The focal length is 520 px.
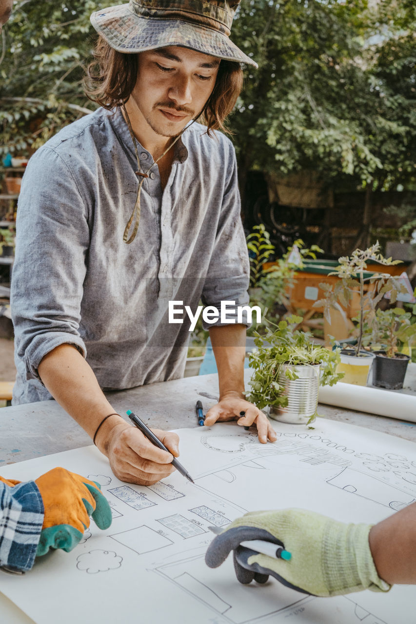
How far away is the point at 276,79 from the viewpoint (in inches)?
278

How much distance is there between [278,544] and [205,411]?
68cm

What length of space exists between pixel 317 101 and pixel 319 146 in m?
0.66

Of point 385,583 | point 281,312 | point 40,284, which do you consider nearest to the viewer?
point 385,583

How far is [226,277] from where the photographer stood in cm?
157

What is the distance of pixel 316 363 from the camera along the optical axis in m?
1.26

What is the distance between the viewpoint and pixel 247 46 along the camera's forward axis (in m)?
6.57

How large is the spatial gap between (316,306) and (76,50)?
5688 millimetres

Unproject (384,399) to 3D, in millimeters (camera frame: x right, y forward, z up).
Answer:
(446, 1322, -220)

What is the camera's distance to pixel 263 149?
24.6 ft

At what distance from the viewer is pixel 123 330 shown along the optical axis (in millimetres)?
1393

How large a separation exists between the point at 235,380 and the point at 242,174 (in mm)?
7106

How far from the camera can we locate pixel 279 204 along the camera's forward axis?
876 cm

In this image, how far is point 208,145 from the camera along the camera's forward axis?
1555mm

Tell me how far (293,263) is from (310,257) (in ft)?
13.4

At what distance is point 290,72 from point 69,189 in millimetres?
6561

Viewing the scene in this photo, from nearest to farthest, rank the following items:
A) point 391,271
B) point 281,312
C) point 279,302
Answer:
point 279,302, point 391,271, point 281,312

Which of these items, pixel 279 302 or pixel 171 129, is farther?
pixel 279 302

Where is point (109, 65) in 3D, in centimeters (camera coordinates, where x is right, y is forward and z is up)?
(-24, 128, 61)

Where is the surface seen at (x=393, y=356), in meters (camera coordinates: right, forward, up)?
(0.57, 1.61, -0.14)

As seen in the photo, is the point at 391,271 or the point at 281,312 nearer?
the point at 391,271

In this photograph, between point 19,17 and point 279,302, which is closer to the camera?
point 279,302

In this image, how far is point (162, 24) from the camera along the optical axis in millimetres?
1124
